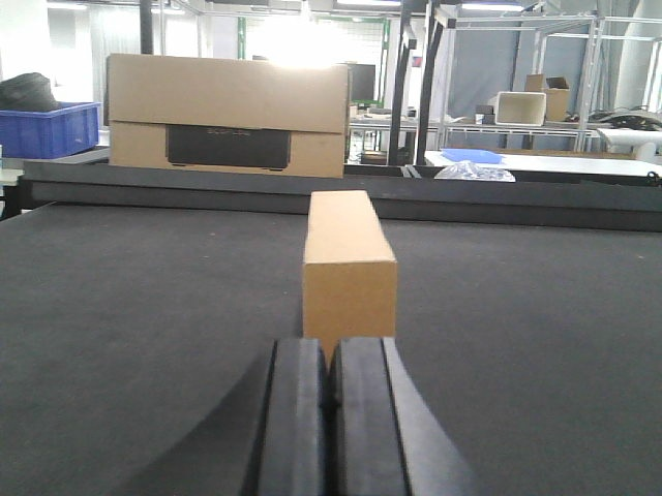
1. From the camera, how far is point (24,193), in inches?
41.2
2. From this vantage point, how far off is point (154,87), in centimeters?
100.0
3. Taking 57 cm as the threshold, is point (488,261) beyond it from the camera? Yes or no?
Yes.
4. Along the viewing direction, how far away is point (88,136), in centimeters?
191.9
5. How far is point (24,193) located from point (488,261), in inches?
35.6
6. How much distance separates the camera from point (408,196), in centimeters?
101.0
